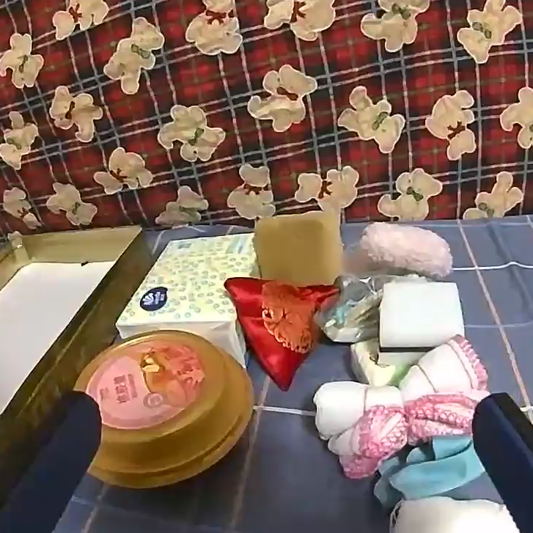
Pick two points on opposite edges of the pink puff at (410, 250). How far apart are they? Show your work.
Actual size ≈ 7.7 cm
Opposite edges: (355, 246), (450, 253)
Apparent size = √((450 - 355)² + (253 - 246)²) = 95 px
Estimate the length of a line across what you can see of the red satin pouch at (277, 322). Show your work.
Actual size ≈ 7.1 cm
Opposite edges: (272, 379), (281, 282)
Apparent size = √((281 - 272)² + (379 - 282)²) = 97 px
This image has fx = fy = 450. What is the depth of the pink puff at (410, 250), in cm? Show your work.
Distance = focal length · actual size / apparent size = 450 · 7.7 / 95 = 36.5 cm
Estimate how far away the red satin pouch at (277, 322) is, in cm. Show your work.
Distance = focal length · actual size / apparent size = 450 · 7.1 / 97 = 32.9 cm
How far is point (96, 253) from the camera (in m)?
0.49
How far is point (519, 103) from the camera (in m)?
0.43
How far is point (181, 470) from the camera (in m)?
0.21
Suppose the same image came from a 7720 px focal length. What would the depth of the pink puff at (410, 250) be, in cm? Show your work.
Distance = focal length · actual size / apparent size = 7720 · 7.7 / 95 = 625.7 cm
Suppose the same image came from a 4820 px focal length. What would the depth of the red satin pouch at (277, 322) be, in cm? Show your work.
Distance = focal length · actual size / apparent size = 4820 · 7.1 / 97 = 352.8 cm
